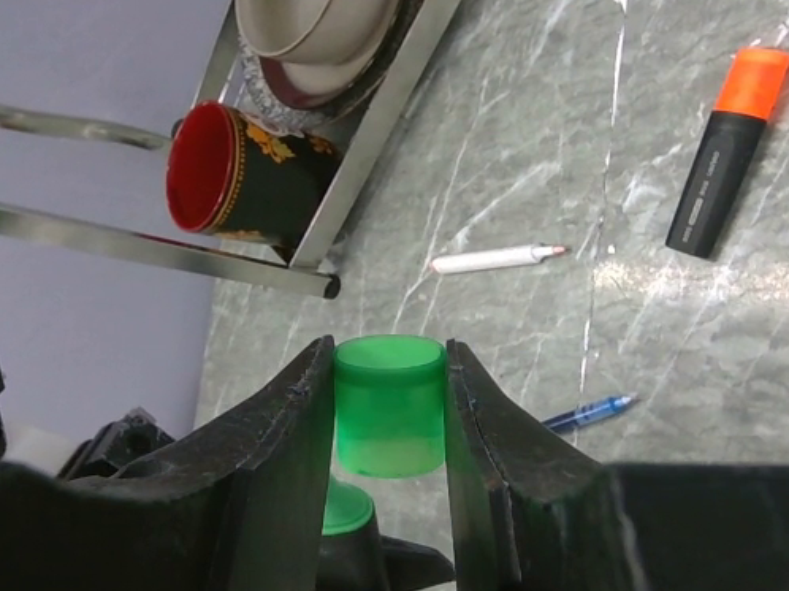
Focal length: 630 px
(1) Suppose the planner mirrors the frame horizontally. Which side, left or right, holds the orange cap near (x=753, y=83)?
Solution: Left.
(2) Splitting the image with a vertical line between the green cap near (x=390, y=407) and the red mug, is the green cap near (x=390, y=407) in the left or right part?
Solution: Right.
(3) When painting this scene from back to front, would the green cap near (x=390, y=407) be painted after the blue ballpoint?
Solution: Yes.
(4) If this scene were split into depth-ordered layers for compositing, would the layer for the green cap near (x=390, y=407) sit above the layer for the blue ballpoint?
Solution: Yes.
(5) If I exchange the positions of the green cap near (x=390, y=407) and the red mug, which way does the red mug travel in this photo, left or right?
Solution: Right.
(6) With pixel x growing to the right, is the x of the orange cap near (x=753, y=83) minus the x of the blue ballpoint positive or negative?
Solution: Positive.
